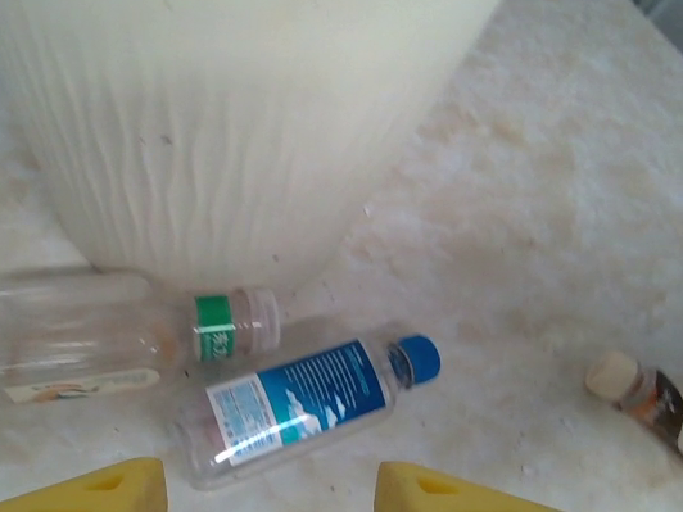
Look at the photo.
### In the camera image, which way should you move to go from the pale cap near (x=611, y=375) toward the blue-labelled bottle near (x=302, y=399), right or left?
left

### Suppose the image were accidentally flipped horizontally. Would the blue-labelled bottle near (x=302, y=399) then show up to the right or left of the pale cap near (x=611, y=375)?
right

